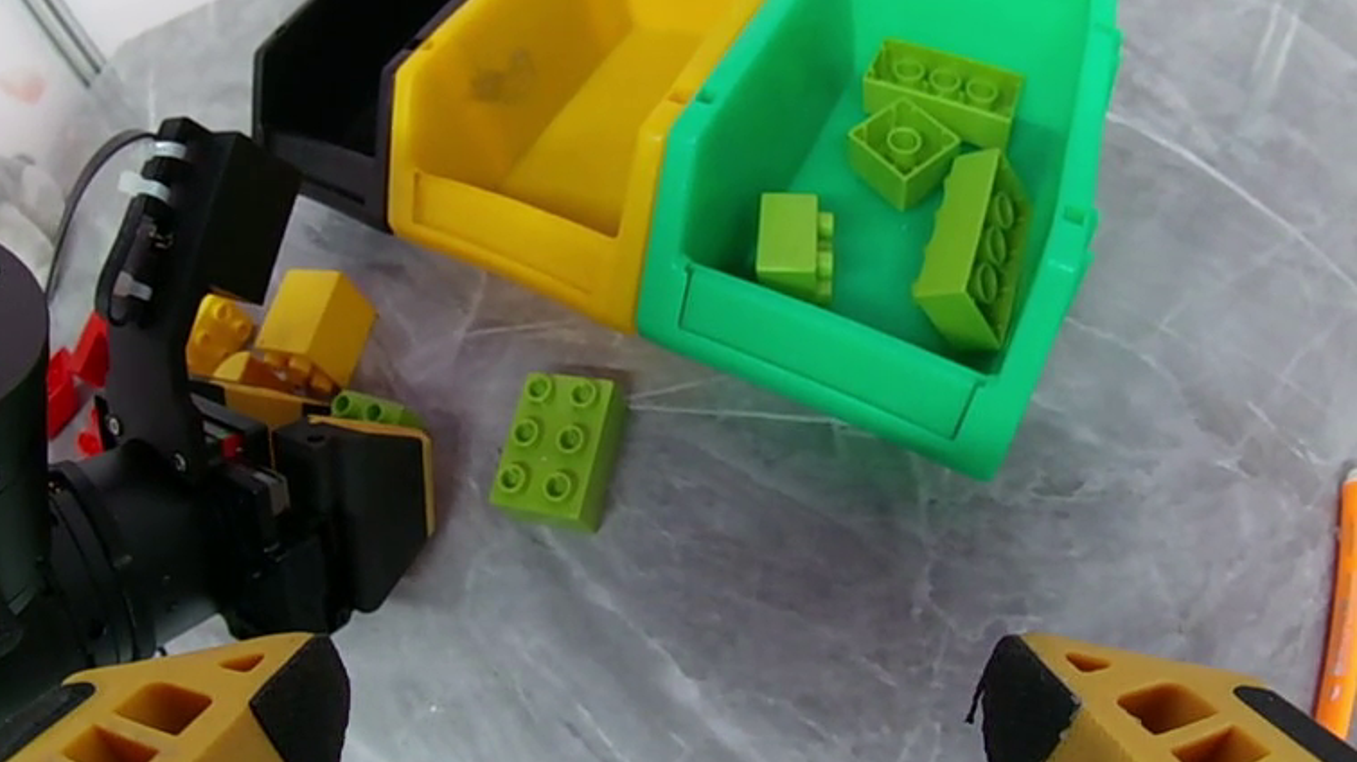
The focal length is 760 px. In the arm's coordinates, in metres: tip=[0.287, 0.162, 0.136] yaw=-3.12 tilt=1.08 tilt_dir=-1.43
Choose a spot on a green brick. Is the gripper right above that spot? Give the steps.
Green brick: at (556, 466)
Spot straight below the gripper: (763, 723)
Gap right in the image ≈ -0.059 m
Gap up in the image ≈ 0.082 m
Image right, in the arm's axes = (cos(yaw), sin(yaw)) = (cos(-3.12), sin(-3.12)) = (-1.000, -0.022)
Image up, in the arm's axes = (-sin(yaw), cos(yaw)) = (0.022, -1.000)
Move = gap right × image right + gap up × image up = -0.059 × (-1.000, -0.022) + 0.082 × (0.022, -1.000) = (0.061, -0.081) m
Target = tip + move = (0.287, 0.162) + (0.061, -0.081) = (0.348, 0.081) m
Length of the move = √(0.061² + (-0.081)²) = 0.101 m
Lined up (within 0.02 m)? 0.101 ≥ 0.02, so no
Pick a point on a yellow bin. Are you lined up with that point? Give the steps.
Yellow bin: at (540, 101)
Spot straight below the gripper: (763, 723)
Gap right in the image ≈ -0.081 m
Gap up in the image ≈ 0.255 m
Image right, in the arm's axes = (cos(yaw), sin(yaw)) = (cos(-3.12), sin(-3.12)) = (-1.000, -0.022)
Image up, in the arm's axes = (-sin(yaw), cos(yaw)) = (0.022, -1.000)
Move = gap right × image right + gap up × image up = -0.081 × (-1.000, -0.022) + 0.255 × (0.022, -1.000) = (0.087, -0.253) m
Target = tip + move = (0.287, 0.162) + (0.087, -0.253) = (0.374, -0.091) m
Length of the move = √(0.087² + (-0.253)²) = 0.268 m
Lined up (within 0.02 m)? 0.268 ≥ 0.02, so no
